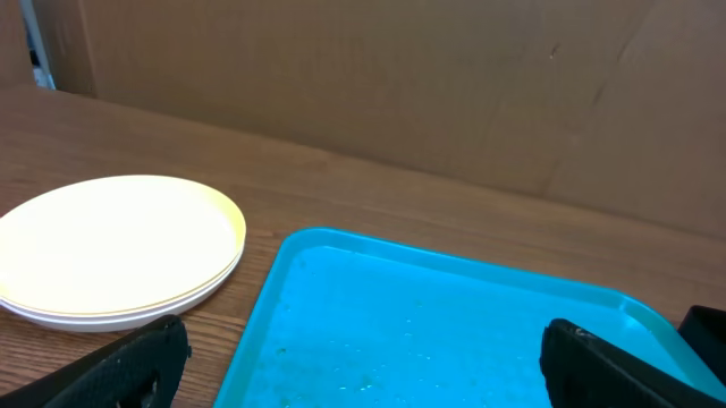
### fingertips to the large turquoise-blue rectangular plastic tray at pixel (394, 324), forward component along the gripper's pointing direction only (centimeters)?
17.0 cm

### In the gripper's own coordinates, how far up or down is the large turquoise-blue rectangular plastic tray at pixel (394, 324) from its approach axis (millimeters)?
down: 161 mm

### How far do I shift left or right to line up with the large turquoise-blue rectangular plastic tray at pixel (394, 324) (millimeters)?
right: 26 mm

